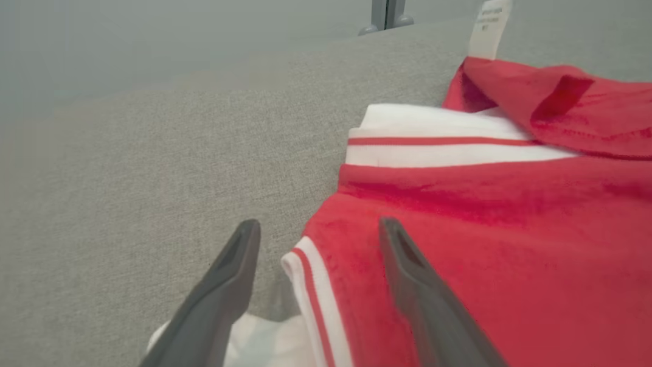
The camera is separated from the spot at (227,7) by 18.3 inches.
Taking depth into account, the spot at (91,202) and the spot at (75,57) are 16.7 inches apart.
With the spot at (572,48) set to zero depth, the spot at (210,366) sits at -6.8 inches.
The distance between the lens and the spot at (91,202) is 6.8 inches.
